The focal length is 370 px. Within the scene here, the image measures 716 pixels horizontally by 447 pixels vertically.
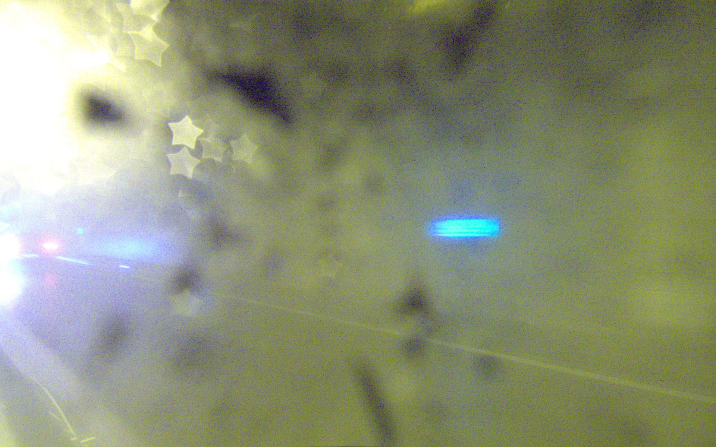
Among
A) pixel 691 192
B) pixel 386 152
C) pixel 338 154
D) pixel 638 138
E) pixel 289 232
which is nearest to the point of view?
pixel 691 192

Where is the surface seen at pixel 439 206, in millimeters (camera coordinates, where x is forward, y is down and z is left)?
(6709, -278, -1563)

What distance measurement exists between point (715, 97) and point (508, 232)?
2.82 m

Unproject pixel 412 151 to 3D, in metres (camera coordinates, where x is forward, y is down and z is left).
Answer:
(7.05, -1.31, -1.14)

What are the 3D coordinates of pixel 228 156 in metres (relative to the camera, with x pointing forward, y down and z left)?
(11.08, -1.91, 3.69)

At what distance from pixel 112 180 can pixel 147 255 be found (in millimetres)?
5118

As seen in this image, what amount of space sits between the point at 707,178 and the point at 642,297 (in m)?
1.54

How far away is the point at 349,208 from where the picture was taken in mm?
8177

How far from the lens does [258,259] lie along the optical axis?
1012 centimetres

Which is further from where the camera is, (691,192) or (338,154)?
(338,154)

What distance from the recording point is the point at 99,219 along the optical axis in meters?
20.3

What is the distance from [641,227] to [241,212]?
9.29 m

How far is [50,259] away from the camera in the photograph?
14.1 meters

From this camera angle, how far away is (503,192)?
5.96m

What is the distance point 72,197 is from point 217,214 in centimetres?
1752

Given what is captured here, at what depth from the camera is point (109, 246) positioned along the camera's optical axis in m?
19.0

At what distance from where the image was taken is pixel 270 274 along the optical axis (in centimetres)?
961

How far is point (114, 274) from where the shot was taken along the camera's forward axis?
45.1ft

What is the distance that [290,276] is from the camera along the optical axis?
915cm

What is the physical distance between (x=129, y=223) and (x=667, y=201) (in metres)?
19.2

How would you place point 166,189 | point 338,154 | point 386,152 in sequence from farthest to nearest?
point 166,189 → point 338,154 → point 386,152

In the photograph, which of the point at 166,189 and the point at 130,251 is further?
the point at 130,251

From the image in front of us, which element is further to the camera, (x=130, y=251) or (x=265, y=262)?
(x=130, y=251)
